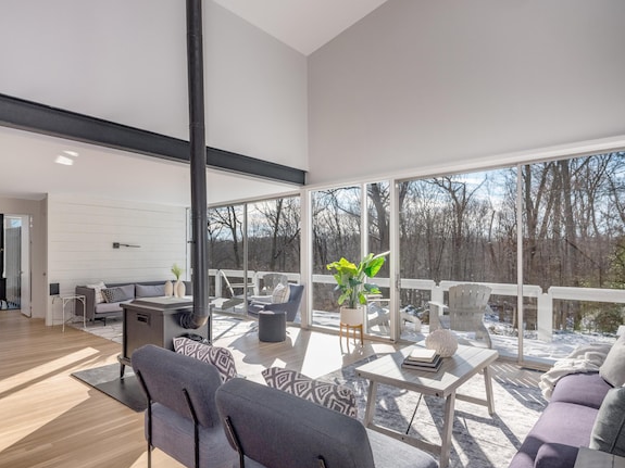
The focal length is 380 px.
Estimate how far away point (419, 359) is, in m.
2.801
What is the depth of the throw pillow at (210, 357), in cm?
218.0
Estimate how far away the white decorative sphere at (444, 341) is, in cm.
302.3
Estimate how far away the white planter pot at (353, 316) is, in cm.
553.1
